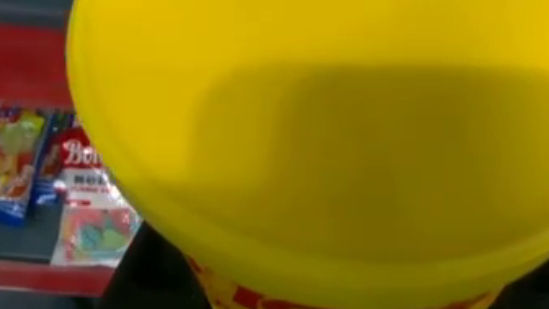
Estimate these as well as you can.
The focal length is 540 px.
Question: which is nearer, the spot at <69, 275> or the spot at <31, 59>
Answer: Should be the spot at <31, 59>.

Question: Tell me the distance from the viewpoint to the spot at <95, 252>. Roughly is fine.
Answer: Somewhere near 0.61 meters.

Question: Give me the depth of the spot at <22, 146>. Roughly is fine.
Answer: Approximately 0.63 meters.

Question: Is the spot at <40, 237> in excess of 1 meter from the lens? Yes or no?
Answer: No

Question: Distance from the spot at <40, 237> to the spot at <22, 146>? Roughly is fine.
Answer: ~0.11 meters

